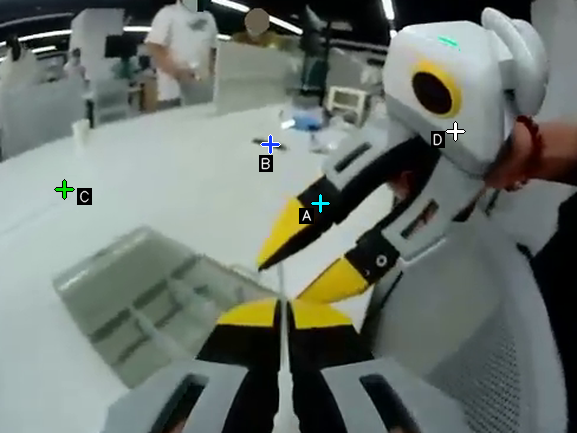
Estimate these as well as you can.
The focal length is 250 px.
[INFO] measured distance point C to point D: 25.9 inches
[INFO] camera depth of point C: 15.6 inches
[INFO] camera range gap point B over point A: 24.7 inches
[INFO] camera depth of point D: 3.7 inches
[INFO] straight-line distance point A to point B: 26.4 inches
